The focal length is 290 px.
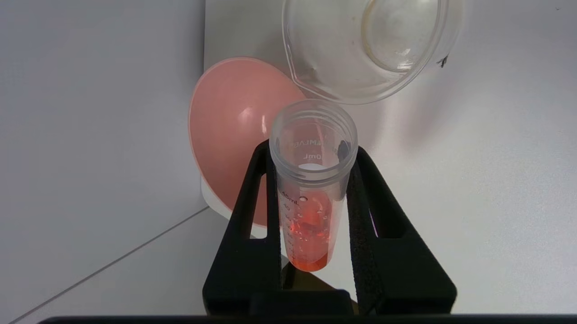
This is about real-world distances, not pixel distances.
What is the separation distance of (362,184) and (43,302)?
1.154 feet

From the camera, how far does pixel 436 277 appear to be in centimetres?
6.6

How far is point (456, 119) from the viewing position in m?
0.22

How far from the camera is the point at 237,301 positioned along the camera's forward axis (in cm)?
6.5

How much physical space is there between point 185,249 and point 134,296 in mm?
91

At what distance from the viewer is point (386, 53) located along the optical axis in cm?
23.0

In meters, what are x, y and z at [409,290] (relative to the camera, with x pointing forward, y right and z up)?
(0.064, 0.027, -0.029)

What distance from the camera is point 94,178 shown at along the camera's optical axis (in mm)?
285

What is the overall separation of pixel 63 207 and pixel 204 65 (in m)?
0.21

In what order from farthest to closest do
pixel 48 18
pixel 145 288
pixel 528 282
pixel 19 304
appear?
1. pixel 145 288
2. pixel 19 304
3. pixel 528 282
4. pixel 48 18

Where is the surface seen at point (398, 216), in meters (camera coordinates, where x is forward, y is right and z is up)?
(0.084, 0.033, -0.016)

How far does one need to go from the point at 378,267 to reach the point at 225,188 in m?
0.24

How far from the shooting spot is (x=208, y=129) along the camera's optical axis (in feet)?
0.96

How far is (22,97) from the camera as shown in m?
0.21

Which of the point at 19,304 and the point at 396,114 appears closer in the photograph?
the point at 396,114

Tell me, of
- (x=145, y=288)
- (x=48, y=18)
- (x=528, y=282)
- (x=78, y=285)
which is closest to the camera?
(x=48, y=18)

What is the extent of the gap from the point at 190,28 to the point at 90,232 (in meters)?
0.24

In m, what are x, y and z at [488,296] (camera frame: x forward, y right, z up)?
(0.254, 0.179, -0.121)

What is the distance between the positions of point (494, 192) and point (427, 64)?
0.11 m

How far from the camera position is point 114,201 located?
31.3cm

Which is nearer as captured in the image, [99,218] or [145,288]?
[99,218]

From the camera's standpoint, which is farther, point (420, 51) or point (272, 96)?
point (272, 96)

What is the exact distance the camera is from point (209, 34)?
325mm
